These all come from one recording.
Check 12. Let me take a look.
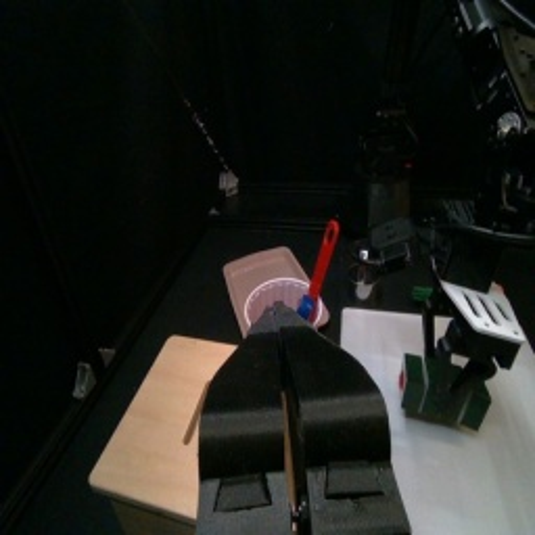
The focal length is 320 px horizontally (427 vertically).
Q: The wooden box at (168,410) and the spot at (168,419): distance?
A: 0.007 metres
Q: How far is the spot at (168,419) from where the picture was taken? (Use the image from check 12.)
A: 0.282 metres
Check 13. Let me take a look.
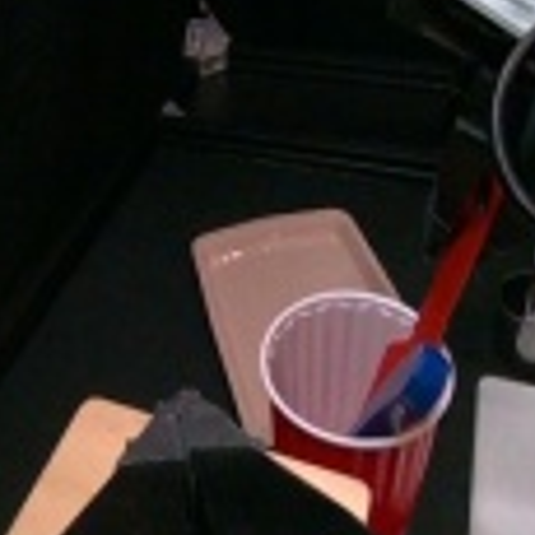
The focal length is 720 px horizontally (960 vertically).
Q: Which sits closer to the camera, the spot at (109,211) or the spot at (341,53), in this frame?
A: the spot at (109,211)
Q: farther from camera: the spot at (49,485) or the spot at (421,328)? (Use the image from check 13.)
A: the spot at (421,328)
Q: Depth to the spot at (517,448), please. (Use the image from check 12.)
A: 0.325 metres
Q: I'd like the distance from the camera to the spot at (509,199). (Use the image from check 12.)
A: 0.258 metres
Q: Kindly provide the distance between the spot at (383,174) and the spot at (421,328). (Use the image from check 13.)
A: 0.320 metres
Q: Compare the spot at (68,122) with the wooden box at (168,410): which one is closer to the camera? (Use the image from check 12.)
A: the wooden box at (168,410)
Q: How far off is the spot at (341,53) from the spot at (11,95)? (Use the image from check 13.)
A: 0.419 metres
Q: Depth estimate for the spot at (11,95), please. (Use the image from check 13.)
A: 0.492 metres
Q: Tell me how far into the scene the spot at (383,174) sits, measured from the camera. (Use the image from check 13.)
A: 0.670 metres
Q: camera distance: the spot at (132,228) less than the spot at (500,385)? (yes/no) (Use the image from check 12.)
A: no
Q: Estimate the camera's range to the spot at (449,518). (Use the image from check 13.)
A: 0.407 metres
